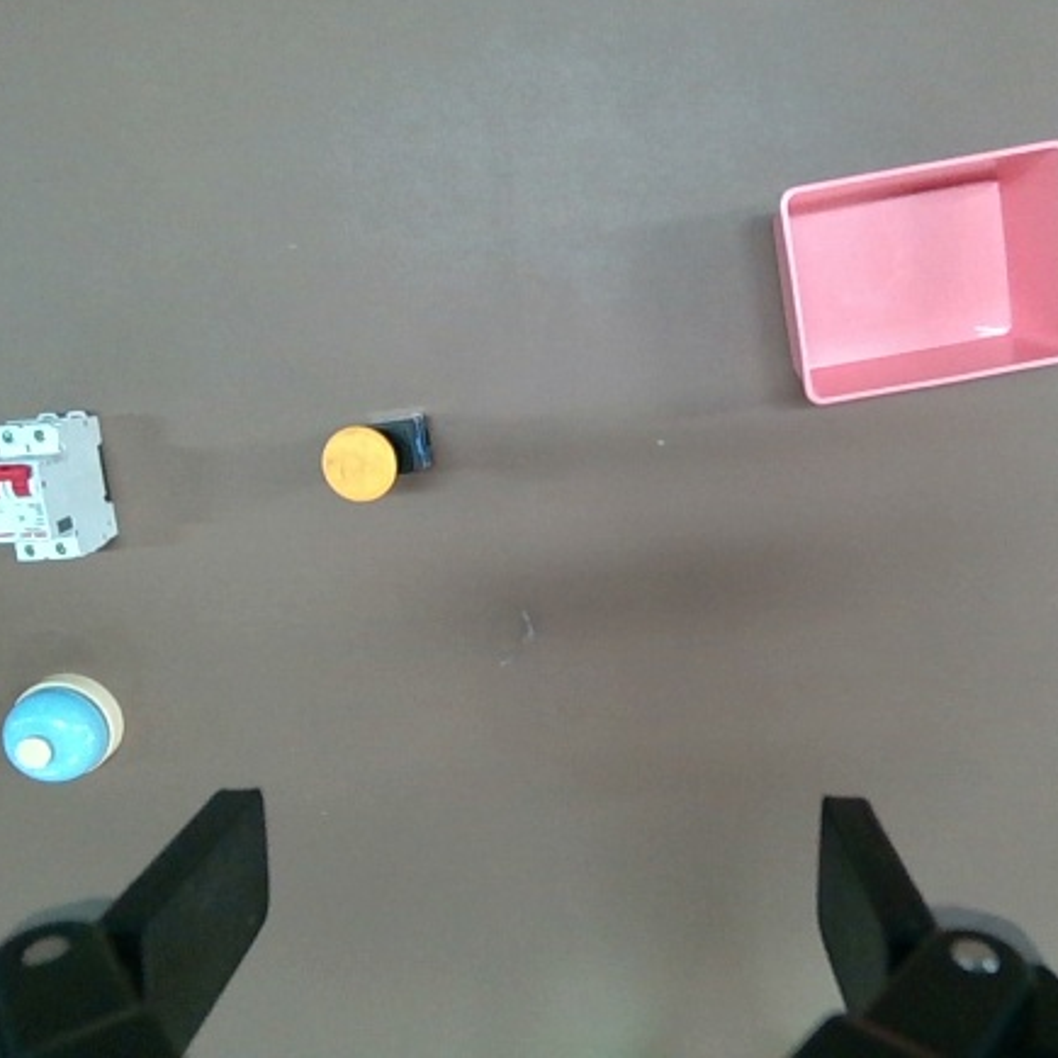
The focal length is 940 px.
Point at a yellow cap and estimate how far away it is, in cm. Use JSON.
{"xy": [356, 456], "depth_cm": 47.4}
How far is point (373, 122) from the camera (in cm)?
51.5
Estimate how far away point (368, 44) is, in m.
0.507
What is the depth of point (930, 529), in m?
0.568
